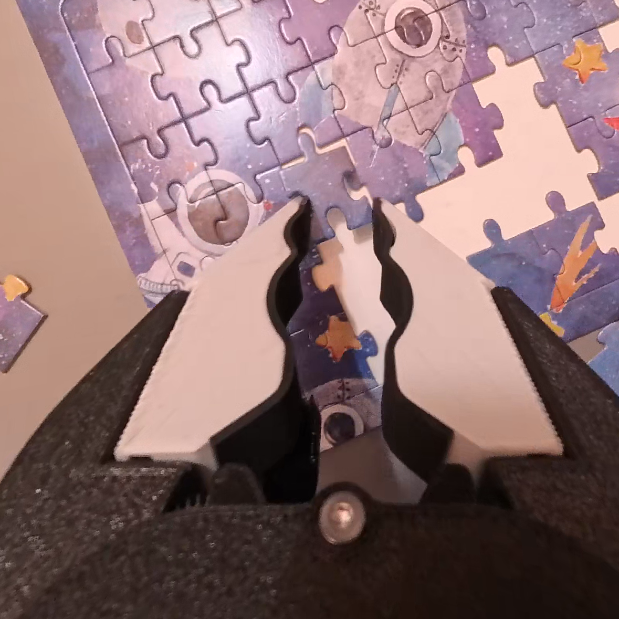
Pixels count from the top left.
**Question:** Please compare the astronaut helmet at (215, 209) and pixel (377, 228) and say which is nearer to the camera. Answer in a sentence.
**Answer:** In the comparison between the astronaut helmet at (215, 209) and pixel (377, 228), the closer to the camera is pixel (377, 228).

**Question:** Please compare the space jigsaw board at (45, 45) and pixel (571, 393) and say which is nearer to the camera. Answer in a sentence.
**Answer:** In the comparison between the space jigsaw board at (45, 45) and pixel (571, 393), the closer to the camera is pixel (571, 393).

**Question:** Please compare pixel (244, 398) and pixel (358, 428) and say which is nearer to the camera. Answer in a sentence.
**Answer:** In the comparison between pixel (244, 398) and pixel (358, 428), the closer to the camera is pixel (244, 398).

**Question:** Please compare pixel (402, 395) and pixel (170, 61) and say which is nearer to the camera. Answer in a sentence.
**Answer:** In the comparison between pixel (402, 395) and pixel (170, 61), the closer to the camera is pixel (402, 395).

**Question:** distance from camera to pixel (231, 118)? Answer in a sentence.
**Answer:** From where the picture was taken, pixel (231, 118) is about 160 millimetres away.

